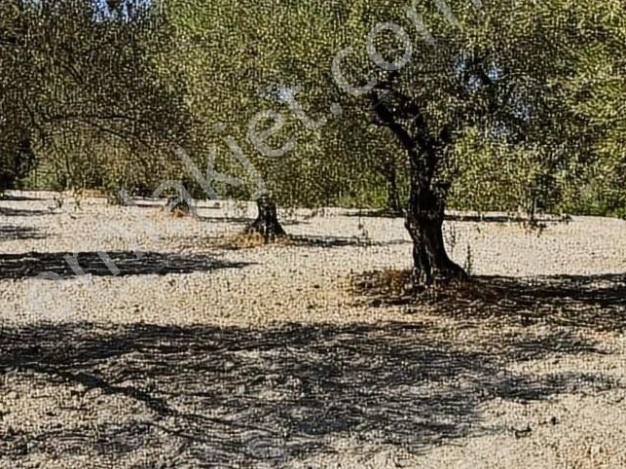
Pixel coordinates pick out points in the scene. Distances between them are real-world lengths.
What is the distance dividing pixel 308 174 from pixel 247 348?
3.72m

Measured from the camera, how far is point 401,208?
15816 millimetres

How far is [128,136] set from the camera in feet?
35.5

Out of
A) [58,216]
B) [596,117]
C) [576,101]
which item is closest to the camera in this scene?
[596,117]

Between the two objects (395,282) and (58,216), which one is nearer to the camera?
(395,282)

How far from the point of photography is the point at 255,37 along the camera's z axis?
1356 centimetres

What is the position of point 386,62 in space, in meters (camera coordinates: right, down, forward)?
(1.03, -2.42, 13.39)

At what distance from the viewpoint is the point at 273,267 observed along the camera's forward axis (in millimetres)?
20070

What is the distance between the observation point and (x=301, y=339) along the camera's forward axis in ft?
42.1

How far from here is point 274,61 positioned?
1331 cm

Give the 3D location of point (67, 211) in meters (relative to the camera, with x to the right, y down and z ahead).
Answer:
(-8.84, -0.85, 34.15)

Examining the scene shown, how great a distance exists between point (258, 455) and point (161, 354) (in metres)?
3.82

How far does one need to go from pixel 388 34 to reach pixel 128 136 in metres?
4.37

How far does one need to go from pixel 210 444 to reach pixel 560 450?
298cm

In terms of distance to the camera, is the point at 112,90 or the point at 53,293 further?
the point at 53,293

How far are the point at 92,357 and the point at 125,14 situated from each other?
403 centimetres

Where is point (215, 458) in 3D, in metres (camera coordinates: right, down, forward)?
(-0.81, 1.83, 8.02)

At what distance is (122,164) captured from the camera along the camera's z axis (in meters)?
13.7

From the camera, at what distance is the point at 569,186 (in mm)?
13143

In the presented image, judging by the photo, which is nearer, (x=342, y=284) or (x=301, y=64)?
(x=301, y=64)

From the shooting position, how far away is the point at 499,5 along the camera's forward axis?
1308cm

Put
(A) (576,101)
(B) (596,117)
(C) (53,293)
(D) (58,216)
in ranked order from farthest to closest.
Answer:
(D) (58,216), (C) (53,293), (A) (576,101), (B) (596,117)

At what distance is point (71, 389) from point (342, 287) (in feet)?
25.9
